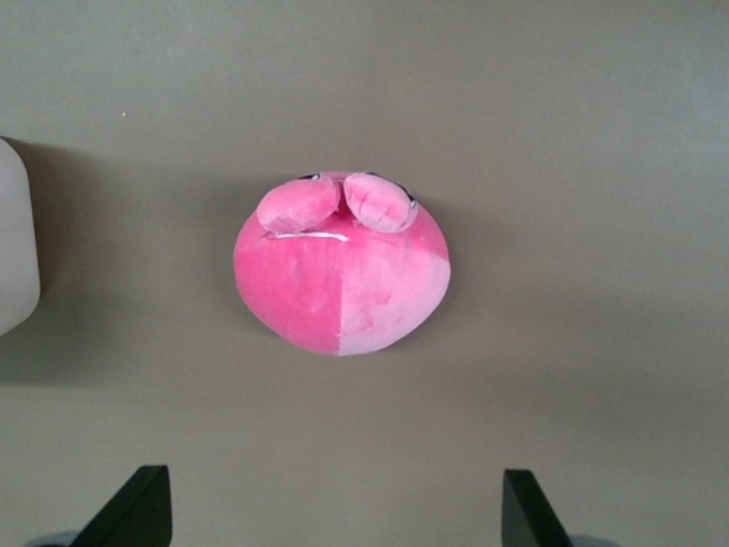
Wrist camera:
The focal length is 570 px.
which one is more distant point x=154, y=477 or point x=514, y=65
Return JSON.
Answer:
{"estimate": "point x=514, y=65"}
Find the depth of point x=219, y=302. Answer in metres. Return JSON.
Answer:
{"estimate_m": 0.587}
is point x=363, y=519 behind point x=189, y=54 depth-wise
Return JSON.
Answer:
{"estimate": true}
Along the viewing direction, how far away is point x=646, y=38? Answer in metres. Return JSON.
Answer:
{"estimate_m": 0.505}
In this picture, how far from the camera is point x=184, y=476? Answer in metres. Return JSON.
Answer:
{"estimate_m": 0.640}
distance from point x=219, y=302 to point x=363, y=519? Answer in metres. Return JSON.
Answer:
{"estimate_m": 0.299}
What's the straight distance from point x=189, y=54 over to point x=646, y=38? Answer in metres. Return JSON.
Answer:
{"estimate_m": 0.420}
